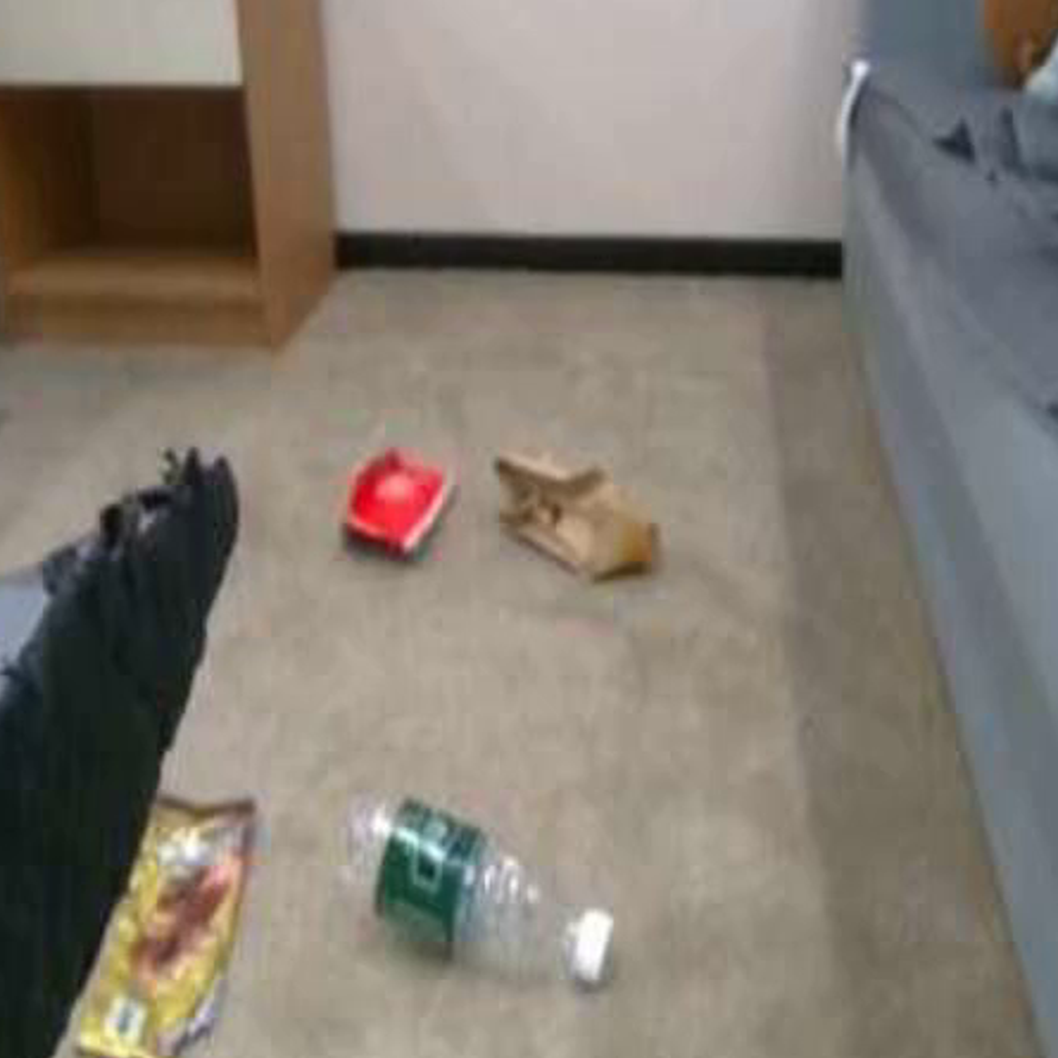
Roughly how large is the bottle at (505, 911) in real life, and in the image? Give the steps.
True span ≈ 17.4 cm
Opposite edges: (348, 834), (606, 962)
Apparent span = √((606 - 348)² + (962 - 834)²) = 288 px
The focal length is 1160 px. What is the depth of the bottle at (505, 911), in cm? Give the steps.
Depth = focal length · true span / apparent span = 1160 · 17.4 / 288 = 70.1 cm
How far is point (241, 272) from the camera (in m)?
1.628
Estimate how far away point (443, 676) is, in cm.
100.2
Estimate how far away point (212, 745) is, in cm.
92.5
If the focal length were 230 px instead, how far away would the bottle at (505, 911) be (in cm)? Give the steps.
Depth = focal length · true span / apparent span = 230 · 17.4 / 288 = 13.9 cm
